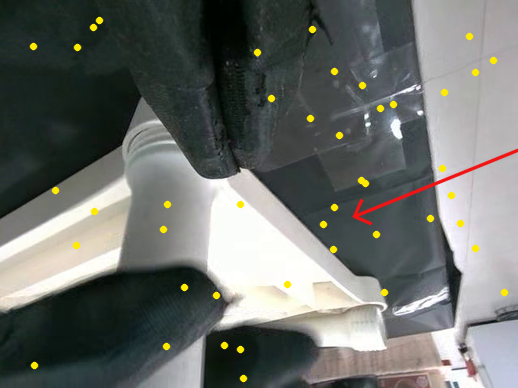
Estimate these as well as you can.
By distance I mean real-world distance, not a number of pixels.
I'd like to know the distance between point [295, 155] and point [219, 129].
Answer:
Just about 16.3 cm.
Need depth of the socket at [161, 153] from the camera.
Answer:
Close to 14.8 cm.
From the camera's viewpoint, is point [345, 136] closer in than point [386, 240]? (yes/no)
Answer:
Yes.
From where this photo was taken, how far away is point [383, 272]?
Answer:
The camera is 38.7 cm from point [383, 272].
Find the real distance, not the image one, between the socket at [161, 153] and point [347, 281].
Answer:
Roughly 27.0 cm.
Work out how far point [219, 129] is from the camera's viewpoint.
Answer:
Estimated at 7.1 cm.
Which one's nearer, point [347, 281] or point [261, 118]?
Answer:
Point [261, 118] is the nearer one.
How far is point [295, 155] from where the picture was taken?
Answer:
22.9 cm or so.
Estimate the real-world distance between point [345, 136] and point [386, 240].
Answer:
The distance is about 16.0 cm.
